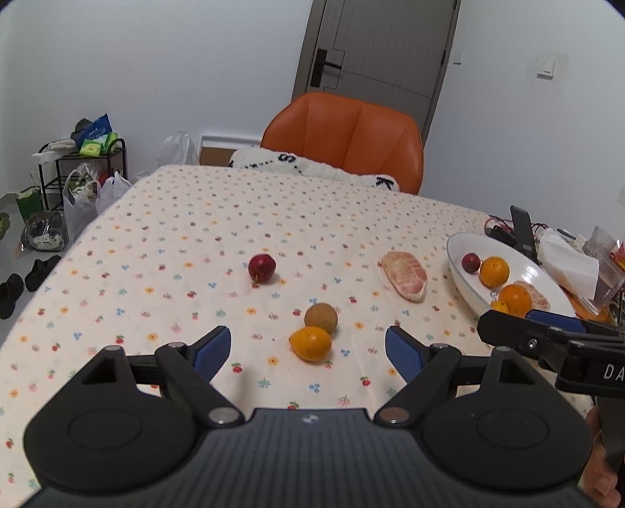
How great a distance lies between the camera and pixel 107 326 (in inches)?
6.85

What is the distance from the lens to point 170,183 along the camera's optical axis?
0.392m

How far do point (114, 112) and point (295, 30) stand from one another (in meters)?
1.161

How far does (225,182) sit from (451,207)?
455 millimetres

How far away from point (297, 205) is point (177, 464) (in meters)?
0.379

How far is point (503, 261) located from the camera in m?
0.300

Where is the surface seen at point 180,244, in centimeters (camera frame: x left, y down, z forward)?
(13.2, -1.7, 27.5)

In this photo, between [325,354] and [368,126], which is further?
[368,126]

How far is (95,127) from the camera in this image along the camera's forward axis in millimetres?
1224

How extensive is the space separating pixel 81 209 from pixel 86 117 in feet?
2.264

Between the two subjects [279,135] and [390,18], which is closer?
[279,135]

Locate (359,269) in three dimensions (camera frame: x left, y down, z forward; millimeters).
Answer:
(-52, 8, 300)

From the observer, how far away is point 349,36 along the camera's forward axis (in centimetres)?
125.2

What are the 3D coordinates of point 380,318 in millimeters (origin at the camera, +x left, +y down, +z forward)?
(-61, 49, 245)

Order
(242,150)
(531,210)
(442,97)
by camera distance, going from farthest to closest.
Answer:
1. (442,97)
2. (531,210)
3. (242,150)

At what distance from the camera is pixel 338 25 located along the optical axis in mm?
1205

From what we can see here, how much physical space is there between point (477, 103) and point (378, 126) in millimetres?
874

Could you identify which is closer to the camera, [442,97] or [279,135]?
[279,135]

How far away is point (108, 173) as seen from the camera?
4.388 feet

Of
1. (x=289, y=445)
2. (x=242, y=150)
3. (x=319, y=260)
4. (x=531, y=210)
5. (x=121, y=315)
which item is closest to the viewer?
(x=289, y=445)

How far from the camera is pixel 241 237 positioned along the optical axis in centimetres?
30.7

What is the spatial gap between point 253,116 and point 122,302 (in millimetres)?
1558

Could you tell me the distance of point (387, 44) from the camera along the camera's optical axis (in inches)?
50.70
